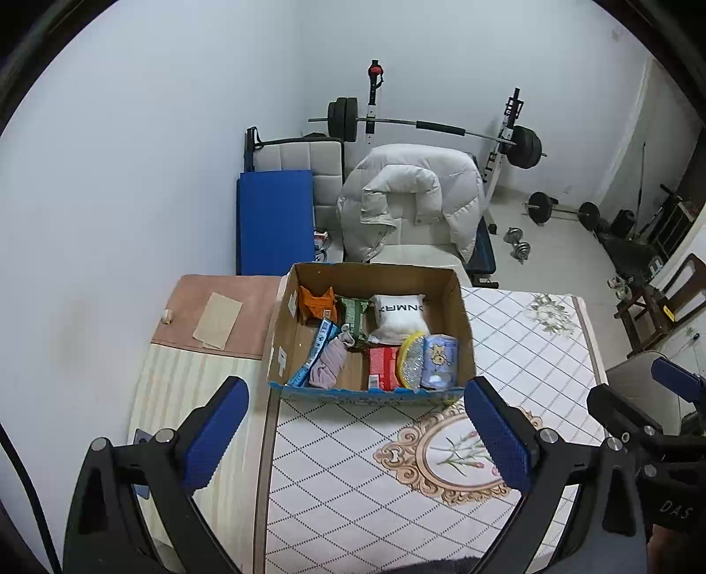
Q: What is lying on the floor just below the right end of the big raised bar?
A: It is another, smaller barbell with black weights, with a pair of dumbbells nearby.
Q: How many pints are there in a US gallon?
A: Eight pints
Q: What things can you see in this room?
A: I can see a box of assorted items on a patterned tablecloth, a white puffy jacket over a chair, barbells, dumbbells, a blue panel and a wooden chair.
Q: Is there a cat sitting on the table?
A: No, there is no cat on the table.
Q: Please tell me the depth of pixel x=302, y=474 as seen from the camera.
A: 0.403 meters
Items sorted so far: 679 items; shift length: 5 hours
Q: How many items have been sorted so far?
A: 679 items have been sorted so far.
